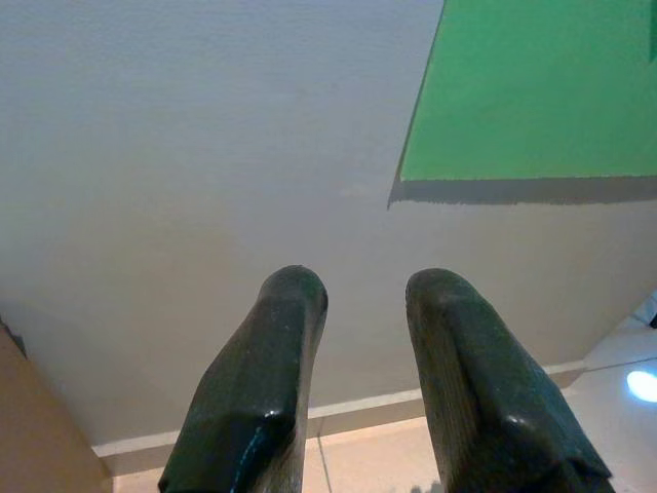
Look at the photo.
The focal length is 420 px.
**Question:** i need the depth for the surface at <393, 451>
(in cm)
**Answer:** About 82.1 cm from the camera.

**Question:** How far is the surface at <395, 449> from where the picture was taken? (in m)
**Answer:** Maybe 0.823 m.

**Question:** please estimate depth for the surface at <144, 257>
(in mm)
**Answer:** It's about 412 mm away.

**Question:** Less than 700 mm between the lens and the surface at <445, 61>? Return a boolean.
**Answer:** True

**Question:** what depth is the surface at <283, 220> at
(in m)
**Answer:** The camera is 0.417 m from the surface at <283, 220>.

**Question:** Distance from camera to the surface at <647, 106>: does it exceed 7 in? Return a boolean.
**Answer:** True

